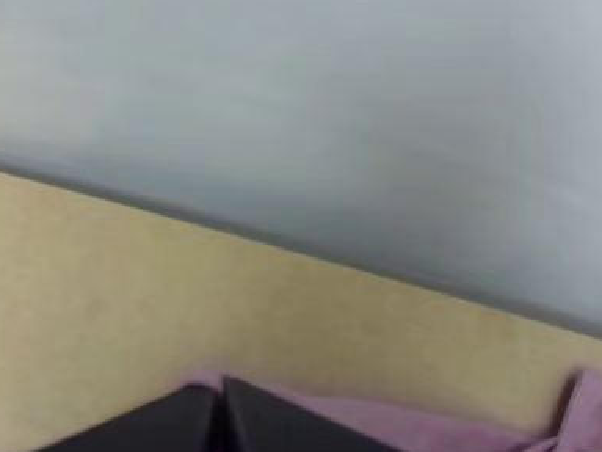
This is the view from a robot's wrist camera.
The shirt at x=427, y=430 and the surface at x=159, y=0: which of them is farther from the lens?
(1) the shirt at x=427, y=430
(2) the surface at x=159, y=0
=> (1) the shirt at x=427, y=430
